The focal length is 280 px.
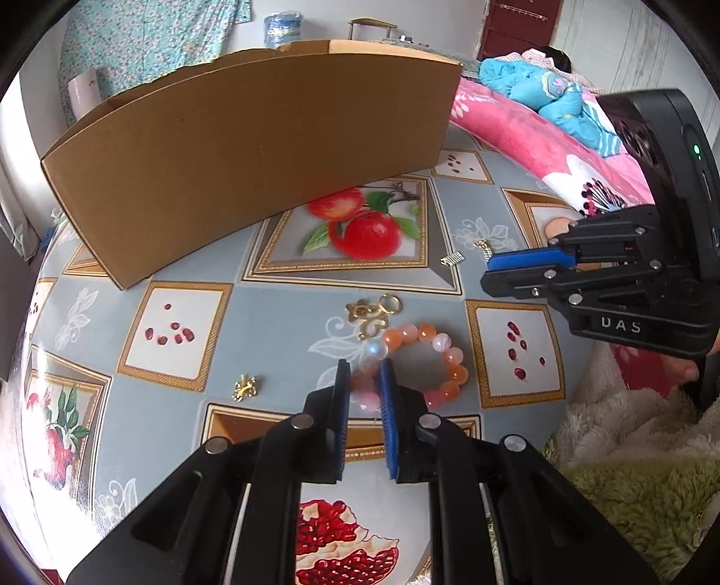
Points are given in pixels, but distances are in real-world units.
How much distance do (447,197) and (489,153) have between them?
131 mm

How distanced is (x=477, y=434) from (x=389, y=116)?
20.8 cm

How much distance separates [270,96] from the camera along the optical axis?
111mm

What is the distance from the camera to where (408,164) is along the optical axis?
22.3 centimetres

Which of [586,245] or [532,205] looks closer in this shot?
[586,245]

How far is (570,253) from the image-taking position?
128mm

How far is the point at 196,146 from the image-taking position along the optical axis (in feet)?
0.358

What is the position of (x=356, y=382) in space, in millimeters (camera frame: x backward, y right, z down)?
(-124, -2, 37)

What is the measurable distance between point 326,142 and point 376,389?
0.152 meters

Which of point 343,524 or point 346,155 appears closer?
point 343,524

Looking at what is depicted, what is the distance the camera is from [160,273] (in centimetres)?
15.1

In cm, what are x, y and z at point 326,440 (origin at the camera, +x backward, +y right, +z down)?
(-7.3, -1.0, 4.0)

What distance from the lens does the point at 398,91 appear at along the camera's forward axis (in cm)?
14.9

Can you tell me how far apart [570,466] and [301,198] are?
24.8 cm

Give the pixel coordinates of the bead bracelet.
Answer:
[419, 365]

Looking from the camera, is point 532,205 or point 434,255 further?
point 532,205

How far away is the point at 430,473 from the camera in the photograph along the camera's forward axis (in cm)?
6.3

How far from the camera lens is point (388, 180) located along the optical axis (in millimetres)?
221
